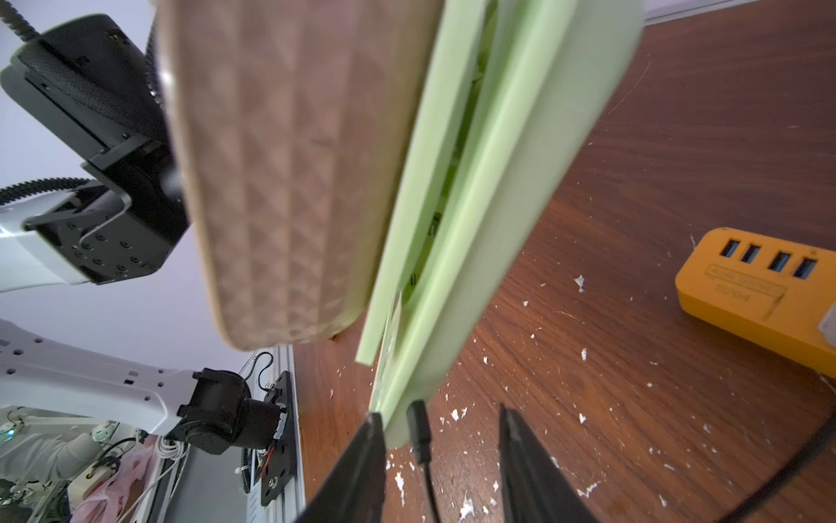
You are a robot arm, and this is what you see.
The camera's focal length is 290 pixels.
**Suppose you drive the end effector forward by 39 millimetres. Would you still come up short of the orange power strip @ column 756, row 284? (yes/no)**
Yes

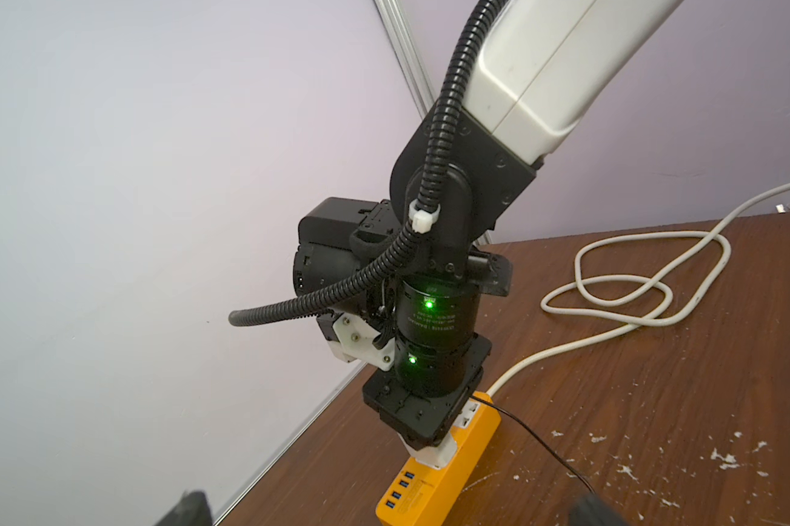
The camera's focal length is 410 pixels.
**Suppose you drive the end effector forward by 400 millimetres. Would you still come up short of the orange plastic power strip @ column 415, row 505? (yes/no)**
No

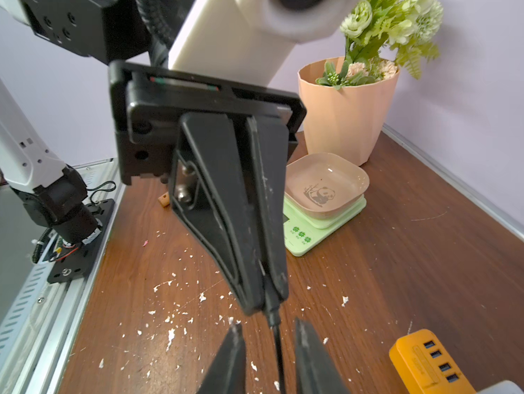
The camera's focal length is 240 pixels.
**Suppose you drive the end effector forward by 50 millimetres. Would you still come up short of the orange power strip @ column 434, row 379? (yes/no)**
Yes

